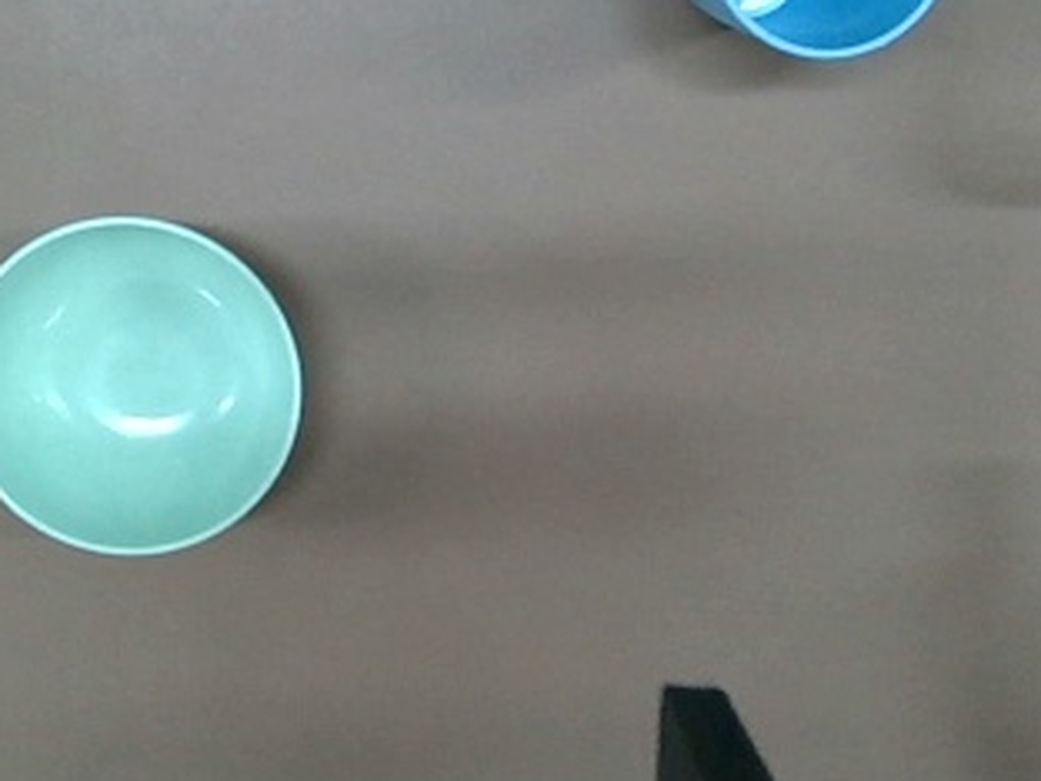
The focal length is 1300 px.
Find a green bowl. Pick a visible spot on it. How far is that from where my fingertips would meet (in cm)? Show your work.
Where the fingertips would meet: at (290, 712), depth ≈ 16.4 cm
Green bowl: at (125, 362), depth ≈ 54.6 cm
Ahead = object depth - fingertip depth = 54.6 - 16.4 = 38.2 cm
Right of the fingertips ≈ -9.5 cm
Down from the fingertips ≈ -0.9 cm
Distance = sqrt(ahead^2 + right^2 + down^2) = sqrt(38.2^2 + (-9.5)^2 + (-0.9)^2) = 39.4 cm
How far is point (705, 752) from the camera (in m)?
0.13
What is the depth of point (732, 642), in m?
0.57
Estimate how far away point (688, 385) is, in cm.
55.6
